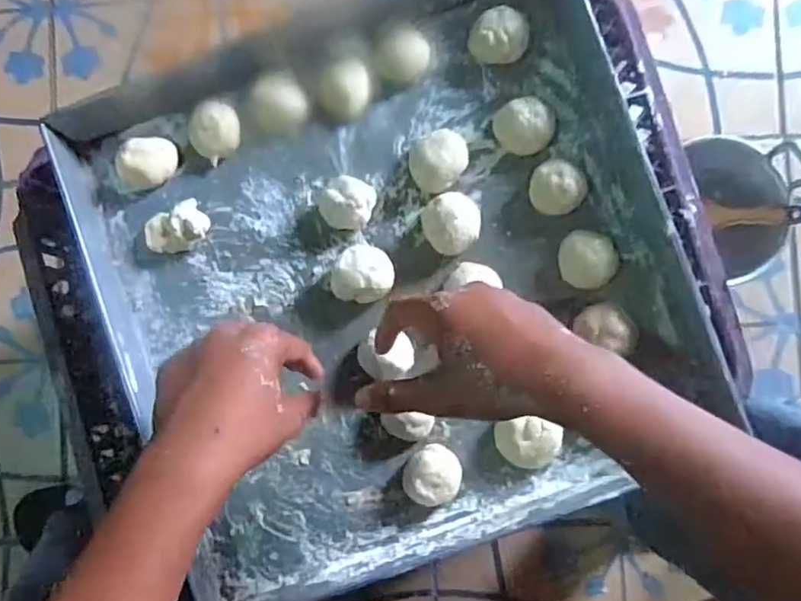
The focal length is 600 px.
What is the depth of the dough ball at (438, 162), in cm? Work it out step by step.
Endpoints: (439, 129), (439, 194)
True size ≈ 5.6 cm
Size in pixels = 194 - 129 = 65 px
Depth = focal length · true size / size in pixels = 600 · 5.6 / 65 = 51.7 cm
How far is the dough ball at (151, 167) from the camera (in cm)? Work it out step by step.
Endpoints: (114, 163), (179, 163)
True size ≈ 5.8 cm
Size in pixels = 179 - 114 = 65 px
Depth = focal length · true size / size in pixels = 600 · 5.8 / 65 = 53.5 cm
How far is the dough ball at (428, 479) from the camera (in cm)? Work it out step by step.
Endpoints: (432, 443), (432, 508)
True size ≈ 5.6 cm
Size in pixels = 508 - 443 = 65 px
Depth = focal length · true size / size in pixels = 600 · 5.6 / 65 = 51.7 cm
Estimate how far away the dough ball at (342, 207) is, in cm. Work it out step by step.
Endpoints: (315, 202), (376, 202)
True size ≈ 5.4 cm
Size in pixels = 376 - 315 = 61 px
Depth = focal length · true size / size in pixels = 600 · 5.4 / 61 = 53.1 cm
